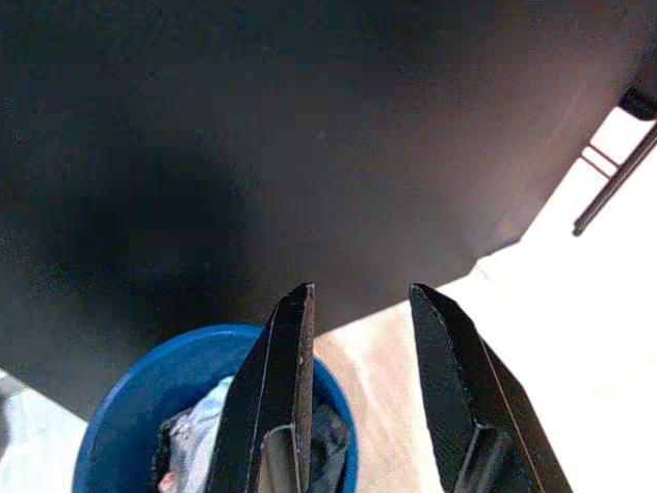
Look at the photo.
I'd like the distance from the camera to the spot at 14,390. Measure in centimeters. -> 75
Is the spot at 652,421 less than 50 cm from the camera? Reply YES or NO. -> NO.
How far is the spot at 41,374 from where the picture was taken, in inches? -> 21
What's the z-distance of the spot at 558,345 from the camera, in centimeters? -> 89
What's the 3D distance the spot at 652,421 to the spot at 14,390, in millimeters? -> 1187
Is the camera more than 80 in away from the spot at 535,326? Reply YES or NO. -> NO.
